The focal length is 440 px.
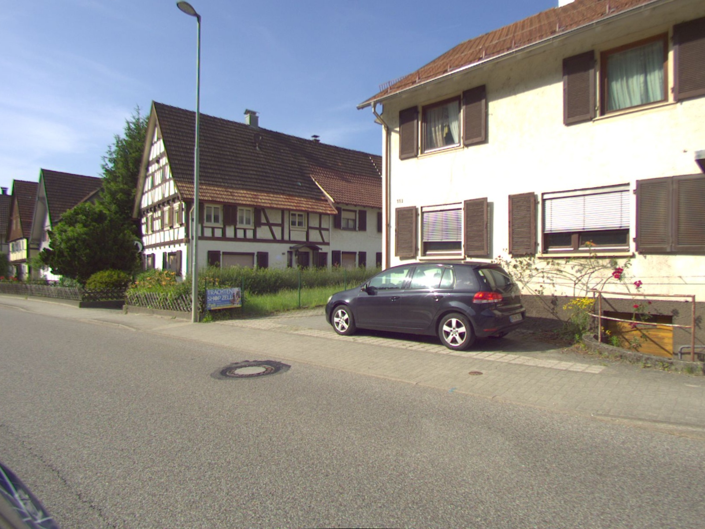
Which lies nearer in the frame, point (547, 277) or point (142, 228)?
point (547, 277)

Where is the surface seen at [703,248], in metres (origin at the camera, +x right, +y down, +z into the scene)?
(5.73, -0.25, 7.12)

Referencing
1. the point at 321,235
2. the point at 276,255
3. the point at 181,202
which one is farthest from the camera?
the point at 321,235

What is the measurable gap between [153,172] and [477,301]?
76.9 feet

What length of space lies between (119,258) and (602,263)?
815 inches

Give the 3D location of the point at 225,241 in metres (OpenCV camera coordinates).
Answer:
(-6.41, -1.14, 22.27)

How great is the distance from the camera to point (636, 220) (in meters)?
7.87

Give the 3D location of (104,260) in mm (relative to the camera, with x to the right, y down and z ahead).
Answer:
(-11482, -176, 20423)

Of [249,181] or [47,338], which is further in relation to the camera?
[249,181]

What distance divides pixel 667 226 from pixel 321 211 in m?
19.8

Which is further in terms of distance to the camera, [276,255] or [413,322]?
[276,255]

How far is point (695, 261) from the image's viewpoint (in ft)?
23.8

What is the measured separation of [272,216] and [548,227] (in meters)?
17.3

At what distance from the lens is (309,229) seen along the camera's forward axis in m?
25.5

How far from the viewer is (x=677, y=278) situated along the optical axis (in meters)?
7.45

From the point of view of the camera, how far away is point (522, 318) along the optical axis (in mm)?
7529

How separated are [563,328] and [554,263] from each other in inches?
49.4

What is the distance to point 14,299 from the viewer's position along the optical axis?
22710 millimetres

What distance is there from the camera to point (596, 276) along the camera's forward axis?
27.2ft

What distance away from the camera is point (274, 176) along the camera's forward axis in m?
26.0

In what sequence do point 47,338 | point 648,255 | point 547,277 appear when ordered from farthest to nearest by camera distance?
point 47,338, point 547,277, point 648,255

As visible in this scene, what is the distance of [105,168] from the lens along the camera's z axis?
28.4 m

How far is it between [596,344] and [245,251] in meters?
18.6
